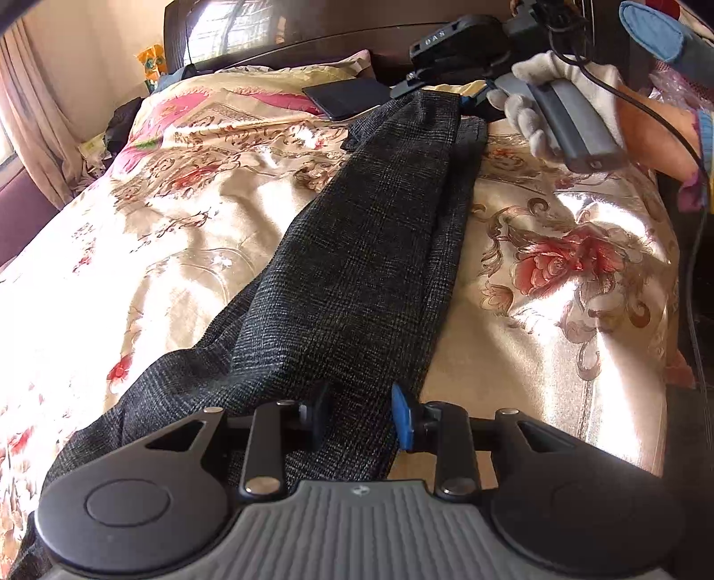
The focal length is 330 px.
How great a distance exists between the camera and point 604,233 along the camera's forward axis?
0.693 feet

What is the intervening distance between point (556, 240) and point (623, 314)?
0.359ft

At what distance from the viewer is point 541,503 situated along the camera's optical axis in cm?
5.0

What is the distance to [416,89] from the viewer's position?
0.844 ft

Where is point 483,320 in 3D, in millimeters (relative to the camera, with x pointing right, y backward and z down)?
(86, -221, 5)

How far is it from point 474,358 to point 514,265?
0.09 metres

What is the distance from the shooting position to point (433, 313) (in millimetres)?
210

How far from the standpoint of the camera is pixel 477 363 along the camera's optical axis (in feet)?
0.64

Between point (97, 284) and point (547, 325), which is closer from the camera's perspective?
point (547, 325)

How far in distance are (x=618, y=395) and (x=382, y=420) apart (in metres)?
0.12

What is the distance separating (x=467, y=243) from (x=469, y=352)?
0.369ft

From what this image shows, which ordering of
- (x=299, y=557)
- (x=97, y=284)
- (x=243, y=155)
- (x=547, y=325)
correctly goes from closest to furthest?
(x=299, y=557), (x=547, y=325), (x=97, y=284), (x=243, y=155)

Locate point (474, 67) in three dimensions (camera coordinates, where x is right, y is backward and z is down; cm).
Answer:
(9.5, -21.1, -20.6)

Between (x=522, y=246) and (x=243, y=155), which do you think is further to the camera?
(x=243, y=155)

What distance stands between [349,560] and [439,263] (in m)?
0.22

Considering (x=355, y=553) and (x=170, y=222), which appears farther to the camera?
(x=170, y=222)

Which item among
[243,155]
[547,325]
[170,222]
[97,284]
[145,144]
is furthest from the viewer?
[145,144]

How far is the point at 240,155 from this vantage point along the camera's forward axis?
0.53 m

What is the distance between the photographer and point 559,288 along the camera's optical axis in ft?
0.65

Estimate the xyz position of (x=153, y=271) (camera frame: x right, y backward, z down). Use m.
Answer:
(-0.241, -0.331, -0.048)

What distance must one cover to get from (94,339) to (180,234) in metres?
0.18

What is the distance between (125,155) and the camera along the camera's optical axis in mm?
661

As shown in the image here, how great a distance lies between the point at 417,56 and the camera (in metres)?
0.22
